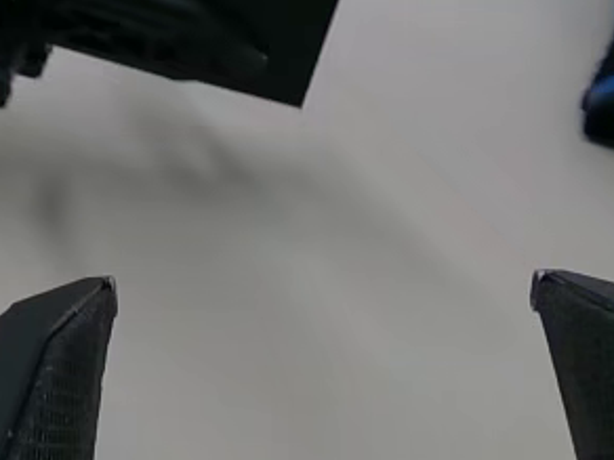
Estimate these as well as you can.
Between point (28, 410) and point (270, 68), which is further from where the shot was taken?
Point (270, 68).
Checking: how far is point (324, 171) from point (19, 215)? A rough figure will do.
0.12m.
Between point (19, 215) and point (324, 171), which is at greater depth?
Point (324, 171).
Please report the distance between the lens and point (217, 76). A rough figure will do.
0.28m.
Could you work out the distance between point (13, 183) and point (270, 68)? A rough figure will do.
0.11m.
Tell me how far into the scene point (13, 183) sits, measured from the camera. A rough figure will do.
0.30m.
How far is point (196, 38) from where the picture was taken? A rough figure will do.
0.27m.
